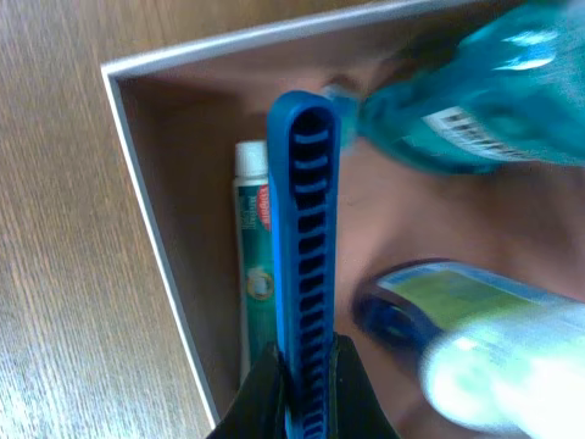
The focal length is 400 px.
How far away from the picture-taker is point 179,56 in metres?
0.133

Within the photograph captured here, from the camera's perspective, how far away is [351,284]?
0.250 metres

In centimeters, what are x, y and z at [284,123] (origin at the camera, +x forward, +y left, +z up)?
(6.5, 0.1, 1.6)

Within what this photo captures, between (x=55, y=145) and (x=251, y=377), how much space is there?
7.69 inches

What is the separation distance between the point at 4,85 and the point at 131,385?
0.178m

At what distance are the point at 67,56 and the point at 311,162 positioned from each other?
0.203 meters

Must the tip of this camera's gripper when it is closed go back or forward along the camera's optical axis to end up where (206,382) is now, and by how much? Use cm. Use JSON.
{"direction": "forward", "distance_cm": 5.7}

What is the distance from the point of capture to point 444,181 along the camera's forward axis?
25.7 cm

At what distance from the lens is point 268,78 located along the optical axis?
0.220 m

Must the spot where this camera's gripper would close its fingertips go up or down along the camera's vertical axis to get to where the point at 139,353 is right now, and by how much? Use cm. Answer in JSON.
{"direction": "down", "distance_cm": 4.3}

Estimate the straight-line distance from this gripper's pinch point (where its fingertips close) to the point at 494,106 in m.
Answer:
0.104

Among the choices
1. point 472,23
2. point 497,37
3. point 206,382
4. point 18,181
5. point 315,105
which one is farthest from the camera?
point 18,181

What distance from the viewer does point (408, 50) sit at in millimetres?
223

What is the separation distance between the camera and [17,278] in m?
0.213

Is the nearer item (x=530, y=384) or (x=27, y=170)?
(x=530, y=384)

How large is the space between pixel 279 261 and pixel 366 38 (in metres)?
0.134

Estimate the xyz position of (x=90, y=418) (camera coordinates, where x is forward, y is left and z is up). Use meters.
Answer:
(0.227, 0.117, -0.115)

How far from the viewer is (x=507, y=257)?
0.887ft

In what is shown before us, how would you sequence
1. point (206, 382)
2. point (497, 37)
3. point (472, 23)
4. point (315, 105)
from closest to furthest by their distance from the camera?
point (315, 105) < point (497, 37) < point (206, 382) < point (472, 23)

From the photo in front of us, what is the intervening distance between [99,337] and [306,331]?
186 mm

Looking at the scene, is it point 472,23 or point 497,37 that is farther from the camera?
point 472,23

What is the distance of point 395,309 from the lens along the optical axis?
0.206 metres

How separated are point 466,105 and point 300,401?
11.4 cm

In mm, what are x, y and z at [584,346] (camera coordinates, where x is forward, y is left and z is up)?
(139, -103, -45)

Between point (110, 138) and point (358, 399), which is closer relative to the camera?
point (358, 399)

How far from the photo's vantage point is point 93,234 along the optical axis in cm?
21.9

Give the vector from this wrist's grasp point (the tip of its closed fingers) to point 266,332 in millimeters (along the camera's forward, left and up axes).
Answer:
(132, 14, -30)
